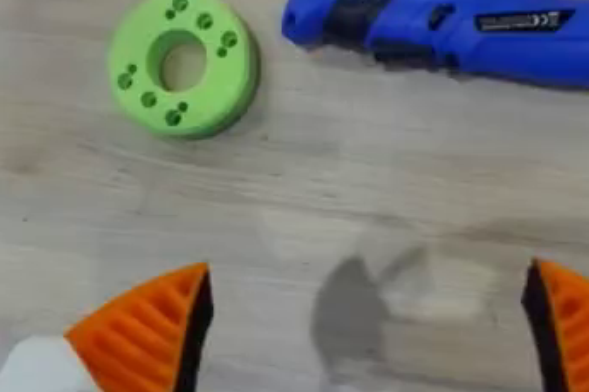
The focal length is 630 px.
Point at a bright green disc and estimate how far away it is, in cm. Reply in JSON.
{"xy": [188, 113], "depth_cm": 37.1}
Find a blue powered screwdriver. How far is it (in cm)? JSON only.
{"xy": [427, 19], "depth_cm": 33.5}
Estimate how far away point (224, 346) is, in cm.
38.7
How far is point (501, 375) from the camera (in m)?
0.366
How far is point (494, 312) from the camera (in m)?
0.367
